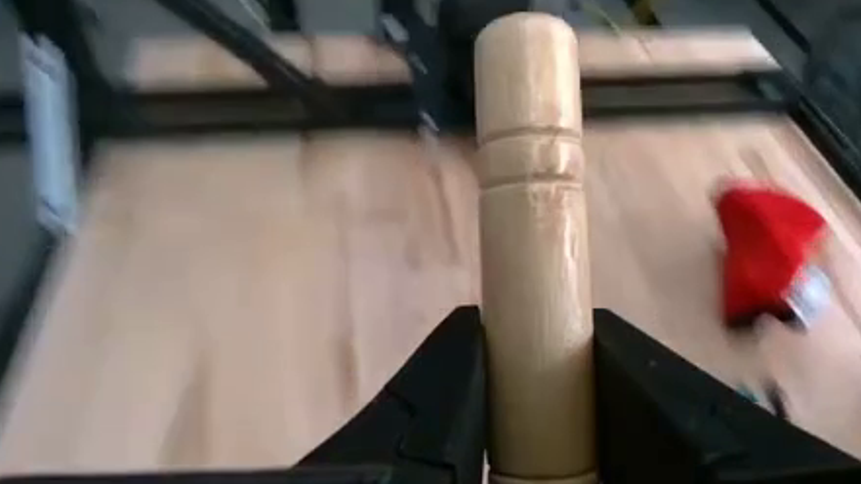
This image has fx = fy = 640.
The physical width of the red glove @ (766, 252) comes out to 73 mm.
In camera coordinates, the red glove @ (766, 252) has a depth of 486 mm.
